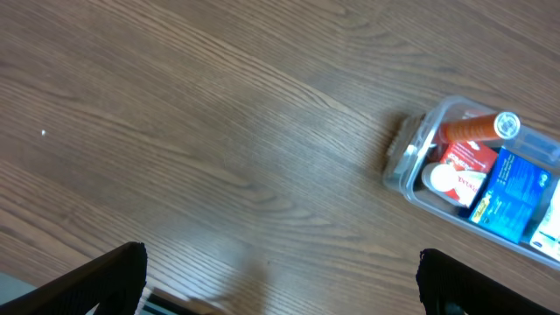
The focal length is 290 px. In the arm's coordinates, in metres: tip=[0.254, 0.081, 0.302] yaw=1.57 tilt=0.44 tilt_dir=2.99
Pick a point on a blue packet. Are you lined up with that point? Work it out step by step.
Blue packet: pixel (520, 180)
Going straight down, the gripper lands at: (264, 176)
Gap right in the image ~ 0.354 m
Gap up in the image ~ -0.001 m
Image right, in the arm's axes = (cos(yaw), sin(yaw)) = (cos(1.57), sin(1.57)) = (0.001, 1.000)
Image up, in the arm's axes = (-sin(yaw), cos(yaw)) = (-1.000, 0.001)
Move = gap right * image right + gap up * image up = 0.354 * (0.001, 1.000) + (-0.001) * (-1.000, 0.001) = (0.001, 0.354) m
Target = tip + move = (0.254, 0.081) + (0.001, 0.354) = (0.255, 0.435) m
Distance to move = sqrt(0.001**2 + 0.354**2) = 0.354 m
Lined up (within 0.02 m)? 0.354 >= 0.02, so no
